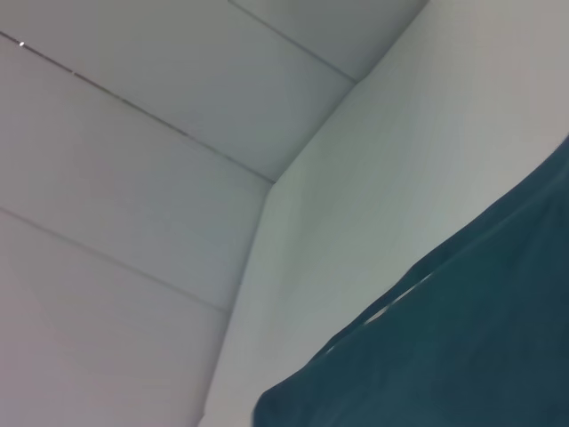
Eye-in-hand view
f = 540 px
| the spot at pixel (332, 286) to the spot at pixel (423, 405) depth separation | 28.9 cm |
| the spot at pixel (249, 157) to the spot at pixel (324, 80) depth separation | 22.7 cm |
| the spot at pixel (196, 134) to the spot at pixel (497, 225) depth separation | 85.7 cm |
| distance camera to the spot at pixel (229, 83) | 117.4 cm |
